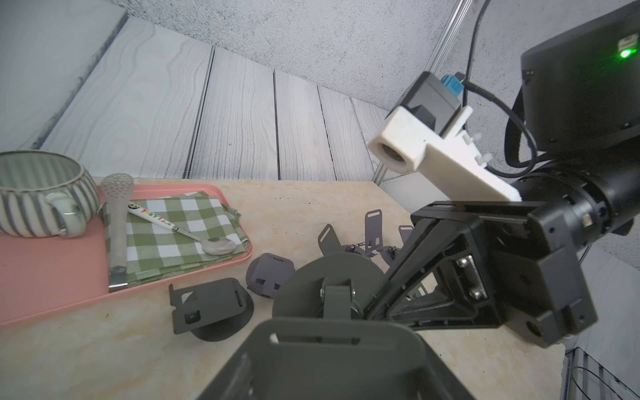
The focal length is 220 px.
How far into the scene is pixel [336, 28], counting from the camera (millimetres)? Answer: 706mm
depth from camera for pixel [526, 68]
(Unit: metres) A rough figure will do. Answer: 0.13m
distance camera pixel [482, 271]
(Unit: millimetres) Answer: 122mm
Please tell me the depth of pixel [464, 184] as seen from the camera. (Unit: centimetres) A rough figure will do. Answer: 13cm
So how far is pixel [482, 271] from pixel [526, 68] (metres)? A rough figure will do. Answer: 0.12m
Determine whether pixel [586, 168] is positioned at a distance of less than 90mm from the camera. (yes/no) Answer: no
